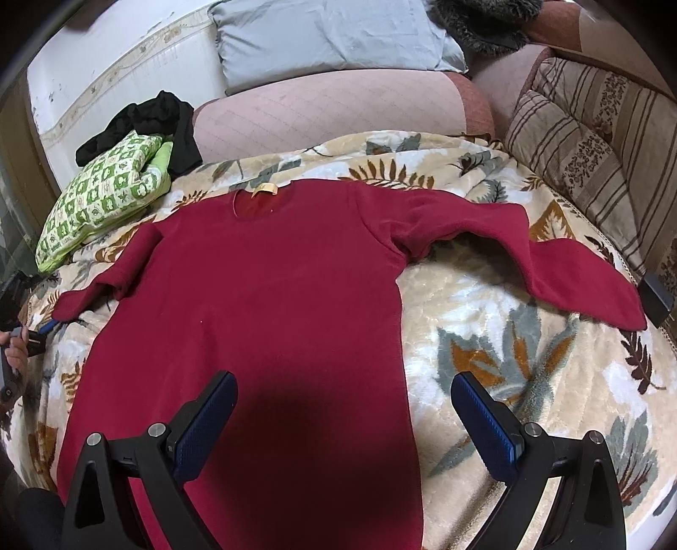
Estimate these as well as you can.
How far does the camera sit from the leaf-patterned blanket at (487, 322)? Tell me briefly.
Close to 19.3cm.
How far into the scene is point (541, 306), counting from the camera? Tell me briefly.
The camera is 19.0cm from point (541, 306).
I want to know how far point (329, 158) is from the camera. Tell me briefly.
Close to 45.6cm.
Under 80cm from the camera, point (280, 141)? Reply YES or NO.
YES
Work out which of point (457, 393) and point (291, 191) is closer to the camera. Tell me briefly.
I'd say point (457, 393).
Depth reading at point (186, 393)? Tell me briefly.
Looks like 17.4cm.
